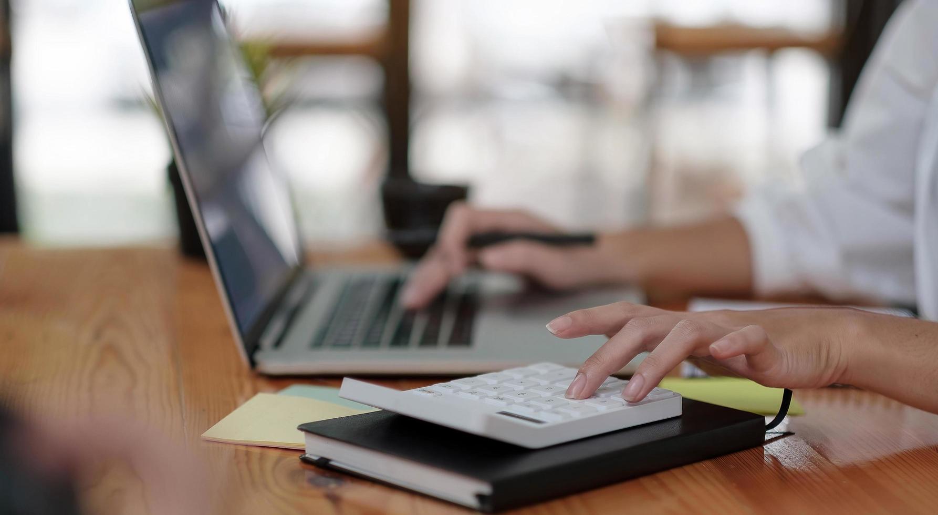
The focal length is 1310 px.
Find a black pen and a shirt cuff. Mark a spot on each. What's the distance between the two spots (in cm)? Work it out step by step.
Black pen: at (533, 237), depth ≈ 98.0 cm
Shirt cuff: at (767, 247), depth ≈ 102.0 cm
Gap across the image ≈ 18.5 cm
Depth gap = 102.0 - 98.0 = 4.0 cm
Distance = sqrt(gap across the image^2 + depth gap^2) = sqrt(18.5^2 + 4.0^2) = 18.9 cm
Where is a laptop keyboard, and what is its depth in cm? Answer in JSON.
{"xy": [395, 322], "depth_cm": 83.2}
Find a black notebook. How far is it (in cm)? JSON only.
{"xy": [521, 466], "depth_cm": 56.2}
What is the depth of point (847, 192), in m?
1.000
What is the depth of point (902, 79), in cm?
98.2
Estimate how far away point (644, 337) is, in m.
0.634
